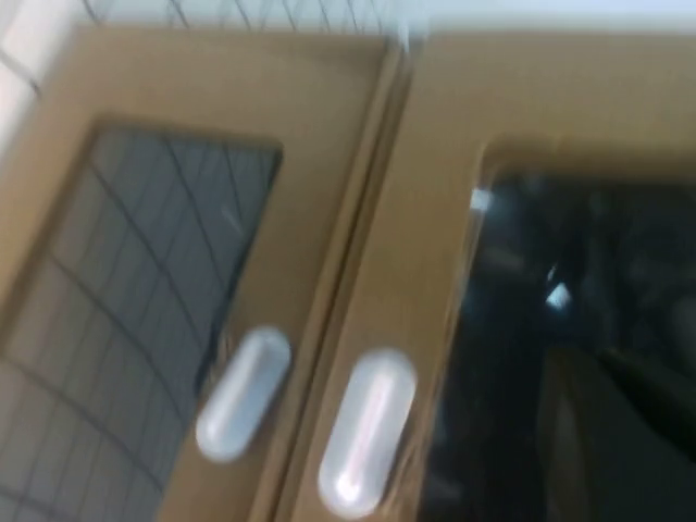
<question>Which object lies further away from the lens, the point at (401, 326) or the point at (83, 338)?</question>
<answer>The point at (83, 338).</answer>
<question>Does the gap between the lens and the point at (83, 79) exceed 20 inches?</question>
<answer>Nope.</answer>
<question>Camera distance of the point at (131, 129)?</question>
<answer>10.0 inches.</answer>
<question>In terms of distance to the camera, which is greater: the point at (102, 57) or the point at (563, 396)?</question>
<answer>The point at (102, 57).</answer>
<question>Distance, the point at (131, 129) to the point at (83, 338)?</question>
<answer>3.3 inches.</answer>
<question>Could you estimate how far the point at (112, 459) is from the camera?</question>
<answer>8.1 inches.</answer>
